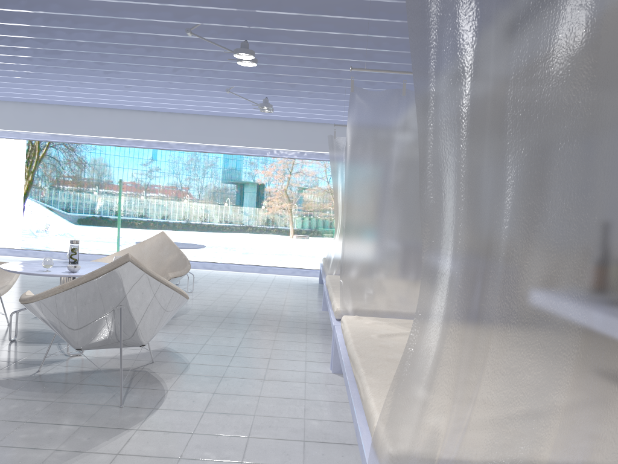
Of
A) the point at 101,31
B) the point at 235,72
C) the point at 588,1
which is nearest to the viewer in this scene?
the point at 588,1

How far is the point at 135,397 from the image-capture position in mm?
2788

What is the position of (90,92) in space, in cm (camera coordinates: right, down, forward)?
(-300, -192, 736)

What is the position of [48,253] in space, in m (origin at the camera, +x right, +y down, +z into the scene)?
(-4.21, 0.35, 8.66)

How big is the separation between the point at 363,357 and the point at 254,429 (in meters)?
0.62

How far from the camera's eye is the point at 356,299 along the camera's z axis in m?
3.47

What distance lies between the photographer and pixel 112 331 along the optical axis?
9.30 feet

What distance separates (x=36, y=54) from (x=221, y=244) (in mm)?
5269

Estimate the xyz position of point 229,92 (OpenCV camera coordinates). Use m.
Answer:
(-0.99, -1.74, 6.69)

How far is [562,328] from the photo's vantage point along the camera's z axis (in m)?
1.27

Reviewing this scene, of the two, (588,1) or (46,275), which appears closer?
(588,1)

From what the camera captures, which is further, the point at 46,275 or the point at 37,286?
the point at 37,286

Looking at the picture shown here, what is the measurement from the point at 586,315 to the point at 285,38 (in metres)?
3.88

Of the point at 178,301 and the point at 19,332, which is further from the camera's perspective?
the point at 19,332

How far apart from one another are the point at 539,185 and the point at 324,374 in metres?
2.42

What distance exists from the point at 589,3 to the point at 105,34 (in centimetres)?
465

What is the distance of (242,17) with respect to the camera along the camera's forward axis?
4.22 m

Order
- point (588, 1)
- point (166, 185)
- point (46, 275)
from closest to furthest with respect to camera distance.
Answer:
point (588, 1)
point (46, 275)
point (166, 185)

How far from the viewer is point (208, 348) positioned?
3.86 m

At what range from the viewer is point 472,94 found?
1.22 metres

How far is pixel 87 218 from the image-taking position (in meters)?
10.3

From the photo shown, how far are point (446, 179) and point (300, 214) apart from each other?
9.00 metres

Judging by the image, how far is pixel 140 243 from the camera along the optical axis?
4.96 meters
